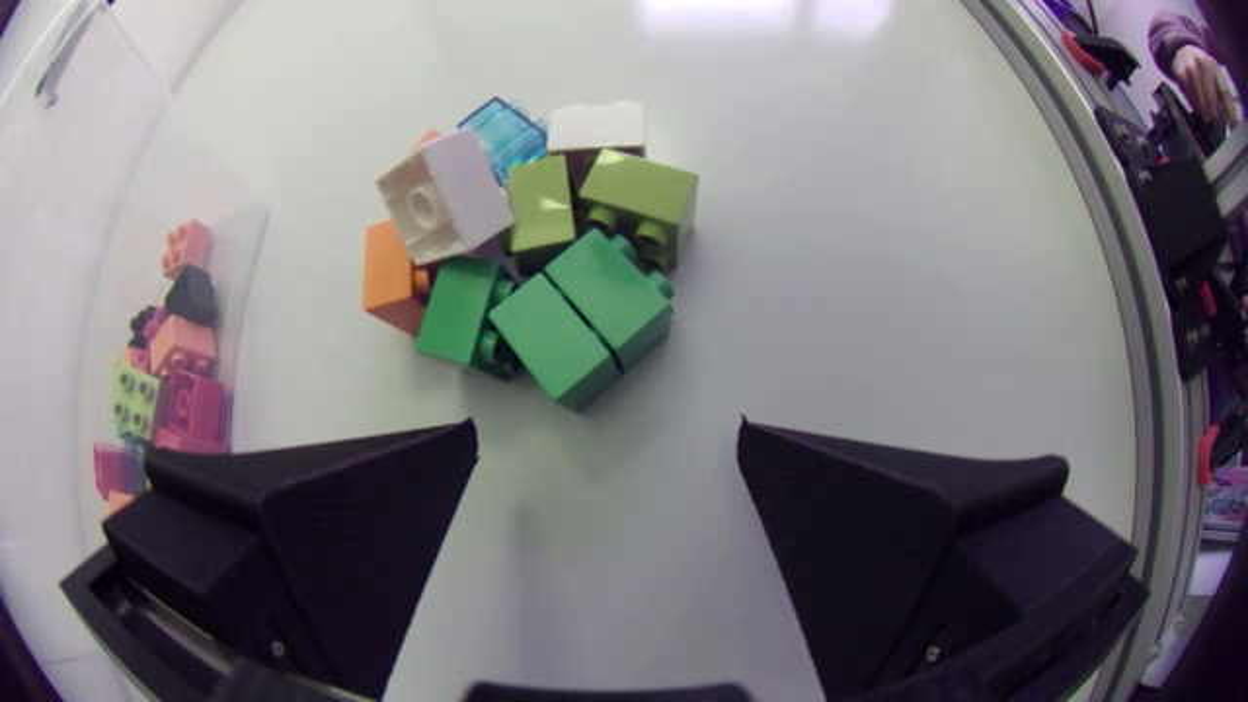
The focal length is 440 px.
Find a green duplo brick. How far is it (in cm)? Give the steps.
Position in the image: (617, 295)
Edges: (586, 318), (642, 273)
Size in the image = sqrt((642 - 586)^2 + (318 - 273)^2) = 72 px
True size ≈ 1.9 cm
Depth = focal length * true size / size in the image = 440 * 1.9 / 72 = 11.6 cm
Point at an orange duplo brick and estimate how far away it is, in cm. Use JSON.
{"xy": [392, 273], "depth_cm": 12.9}
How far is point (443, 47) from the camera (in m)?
0.208
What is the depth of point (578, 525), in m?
0.130
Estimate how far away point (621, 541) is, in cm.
12.7
